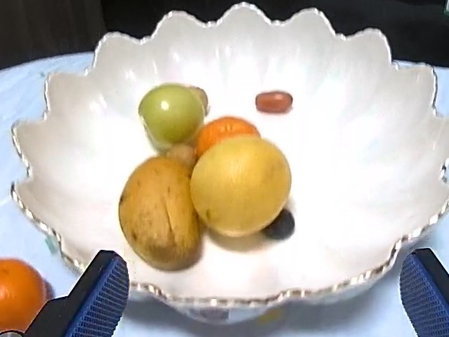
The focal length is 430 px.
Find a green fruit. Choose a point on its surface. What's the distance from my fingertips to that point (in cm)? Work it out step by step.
Where the fingertips would meet: at (266, 257), depth ≈ 12.9 cm
Green fruit: at (171, 116), depth ≈ 29.2 cm
Forward = object depth - fingertip depth = 29.2 - 12.9 = 16.3 cm
Right of the fingertips ≈ -6.5 cm
Down from the fingertips ≈ -5.2 cm
Straight-line distance = sqrt(forward^2 + right^2 + down^2) = sqrt(16.3^2 + (-6.5)^2 + (-5.2)^2) = 18.3 cm
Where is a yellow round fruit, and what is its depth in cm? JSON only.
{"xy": [240, 185], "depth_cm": 22.0}
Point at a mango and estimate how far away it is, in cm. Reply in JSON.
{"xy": [158, 212], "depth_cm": 23.0}
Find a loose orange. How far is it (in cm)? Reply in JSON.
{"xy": [6, 293], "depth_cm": 18.9}
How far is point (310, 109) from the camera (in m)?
0.345
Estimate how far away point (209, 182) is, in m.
0.224
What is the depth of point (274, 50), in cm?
36.4
